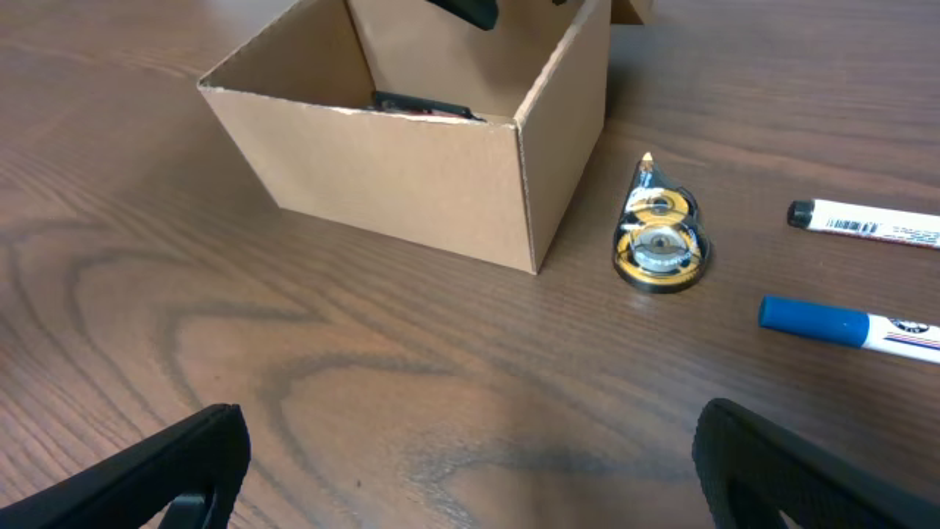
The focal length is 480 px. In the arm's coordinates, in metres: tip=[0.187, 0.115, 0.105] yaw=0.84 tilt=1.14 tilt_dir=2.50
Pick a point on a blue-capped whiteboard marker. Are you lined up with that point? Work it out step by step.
Blue-capped whiteboard marker: pixel (840, 325)
Going straight down, the gripper lands: below the picture
Gap right in the picture ≈ 0.142 m
Gap up in the picture ≈ 0.075 m
Picture right, in the arm's axes = (cos(yaw), sin(yaw)) = (cos(0.84), sin(0.84)) = (0.667, 0.745)
Picture up, in the arm's axes = (-sin(yaw), cos(yaw)) = (-0.745, 0.667)
Move = gap right × picture right + gap up × picture up = 0.142 × (0.667, 0.745) + 0.075 × (-0.745, 0.667) = (0.039, 0.156) m
Goal = tip + move = (0.187, 0.115) + (0.039, 0.156) = (0.226, 0.271) m
Length of the move = √(0.039² + 0.156²) = 0.161 m
Lined up (within 0.02 m)? 0.161 ≥ 0.02, so no
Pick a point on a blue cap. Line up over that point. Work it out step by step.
Blue cap: pixel (811, 321)
Going straight down, the gripper lands: below the picture
Gap right in the picture ≈ 0.133 m
Gap up in the picture ≈ 0.080 m
Picture right, in the arm's axes = (cos(yaw), sin(yaw)) = (cos(0.84), sin(0.84)) = (0.667, 0.745)
Picture up, in the arm's axes = (-sin(yaw), cos(yaw)) = (-0.745, 0.667)
Move = gap right × picture right + gap up × picture up = 0.133 × (0.667, 0.745) + 0.080 × (-0.745, 0.667) = (0.029, 0.152) m
Goal = tip + move = (0.187, 0.115) + (0.029, 0.152) = (0.216, 0.267) m
Length of the move = √(0.029² + 0.152²) = 0.155 m
Lined up to begin with (within 0.02 m)? 0.155 ≥ 0.02, so no
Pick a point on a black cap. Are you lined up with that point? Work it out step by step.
Black cap: pixel (801, 206)
Going straight down, the gripper lands: below the picture
Gap right in the picture ≈ 0.155 m
Gap up in the picture ≈ 0.144 m
Picture right, in the arm's axes = (cos(yaw), sin(yaw)) = (cos(0.84), sin(0.84)) = (0.667, 0.745)
Picture up, in the arm's axes = (-sin(yaw), cos(yaw)) = (-0.745, 0.667)
Move = gap right × picture right + gap up × picture up = 0.155 × (0.667, 0.745) + 0.144 × (-0.745, 0.667) = (-0.004, 0.212) m
Goal = tip + move = (0.187, 0.115) + (-0.004, 0.212) = (0.183, 0.327) m
Length of the move = √((-0.004)² + 0.212²) = 0.212 m
Lined up (within 0.02 m)? 0.212 ≥ 0.02, so no
